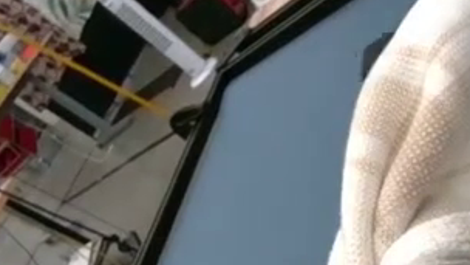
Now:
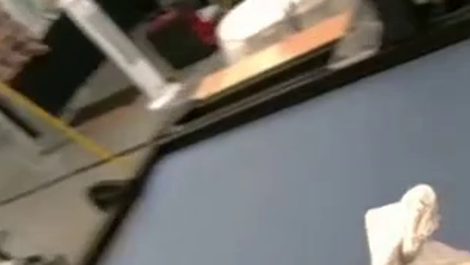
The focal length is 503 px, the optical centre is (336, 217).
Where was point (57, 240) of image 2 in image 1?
[129, 218]
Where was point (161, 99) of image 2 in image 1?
[201, 75]
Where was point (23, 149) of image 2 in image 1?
[82, 146]
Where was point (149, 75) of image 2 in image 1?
[186, 53]
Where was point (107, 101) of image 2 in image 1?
[152, 86]
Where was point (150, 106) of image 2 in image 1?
[193, 83]
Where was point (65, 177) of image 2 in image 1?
[124, 164]
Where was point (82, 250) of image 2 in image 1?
[176, 167]
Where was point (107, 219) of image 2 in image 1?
[191, 140]
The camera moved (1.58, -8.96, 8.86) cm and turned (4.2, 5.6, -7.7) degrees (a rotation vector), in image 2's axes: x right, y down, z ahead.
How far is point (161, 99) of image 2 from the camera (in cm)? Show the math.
Match in image 1: (201, 75)
Lens distortion: small
Without the rotation = (201, 75) rotated by (-4.2, -5.6, 7.7) degrees = (168, 90)
Shift in y = 90 - 99 = -9 px, too small to triangulate
Depth by eye ≈ 395.4 cm
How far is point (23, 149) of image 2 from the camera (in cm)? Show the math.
Match in image 1: (82, 146)
Lens distortion: small
Without the rotation = (82, 146) rotated by (-4.2, -5.6, 7.7) degrees = (30, 142)
Shift in x = 30 - 23 = 7 px, too small to triangulate
Depth by eye ≈ 450.5 cm
